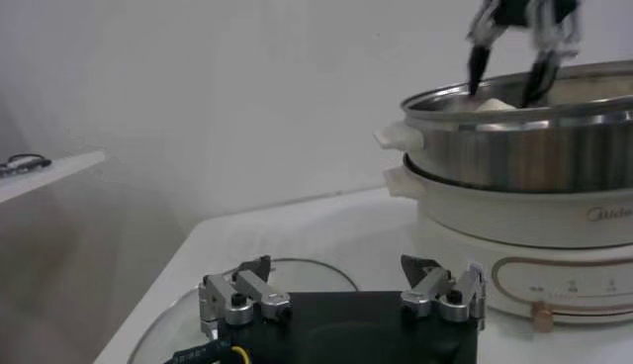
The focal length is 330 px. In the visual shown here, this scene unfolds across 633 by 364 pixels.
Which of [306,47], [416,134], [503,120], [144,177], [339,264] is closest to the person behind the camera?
[503,120]

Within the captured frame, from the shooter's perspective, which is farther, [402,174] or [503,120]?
[402,174]

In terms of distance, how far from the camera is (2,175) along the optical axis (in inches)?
19.92

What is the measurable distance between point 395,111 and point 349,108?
9.9cm

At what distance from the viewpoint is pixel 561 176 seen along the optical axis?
25.9 centimetres

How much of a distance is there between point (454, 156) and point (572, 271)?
5.59 inches

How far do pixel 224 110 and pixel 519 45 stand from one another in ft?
2.065

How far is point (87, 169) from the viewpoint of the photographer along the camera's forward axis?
0.724m

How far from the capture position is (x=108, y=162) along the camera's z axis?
721 millimetres

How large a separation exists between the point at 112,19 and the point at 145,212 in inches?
16.13

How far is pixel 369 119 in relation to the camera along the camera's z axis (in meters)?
0.705

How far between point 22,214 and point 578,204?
103.5cm

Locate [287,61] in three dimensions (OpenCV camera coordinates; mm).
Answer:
(-66, -251, 662)

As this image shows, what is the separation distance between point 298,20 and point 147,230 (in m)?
0.589

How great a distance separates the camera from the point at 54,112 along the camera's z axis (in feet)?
2.230

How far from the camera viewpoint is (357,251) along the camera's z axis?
518 millimetres

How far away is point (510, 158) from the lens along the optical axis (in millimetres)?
272

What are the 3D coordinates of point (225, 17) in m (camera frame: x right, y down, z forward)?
(-0.185, -0.327, 0.630)

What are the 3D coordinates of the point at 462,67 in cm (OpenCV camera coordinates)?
(29.8, -24.5, 67.5)

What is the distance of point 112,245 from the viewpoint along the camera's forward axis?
79.1 cm

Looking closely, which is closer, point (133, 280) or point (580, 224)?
point (580, 224)

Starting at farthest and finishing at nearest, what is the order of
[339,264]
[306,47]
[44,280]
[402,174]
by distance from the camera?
[44,280]
[306,47]
[339,264]
[402,174]

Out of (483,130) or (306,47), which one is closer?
(483,130)
